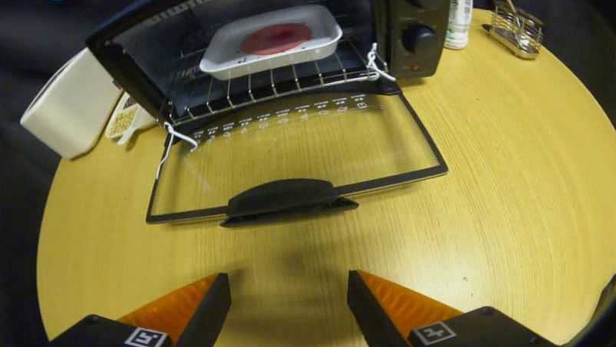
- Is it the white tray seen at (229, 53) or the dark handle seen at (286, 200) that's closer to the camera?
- the dark handle
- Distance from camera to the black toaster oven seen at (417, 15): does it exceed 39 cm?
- no
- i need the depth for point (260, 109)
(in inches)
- 11.5 in
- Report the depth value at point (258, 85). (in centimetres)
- 24.8 cm
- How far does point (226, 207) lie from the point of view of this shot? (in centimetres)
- 20.9 cm
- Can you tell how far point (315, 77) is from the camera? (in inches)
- 9.4 in
